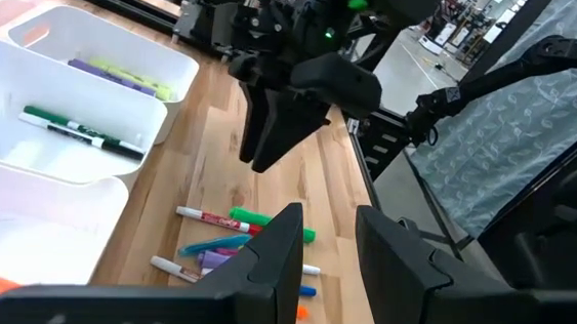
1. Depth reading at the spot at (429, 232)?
About 2265 millimetres.
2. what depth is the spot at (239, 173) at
About 499 millimetres.
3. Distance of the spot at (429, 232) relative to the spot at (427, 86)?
About 2634 millimetres.
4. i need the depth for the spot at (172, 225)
About 386 millimetres.
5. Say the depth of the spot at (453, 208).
About 2416 millimetres.
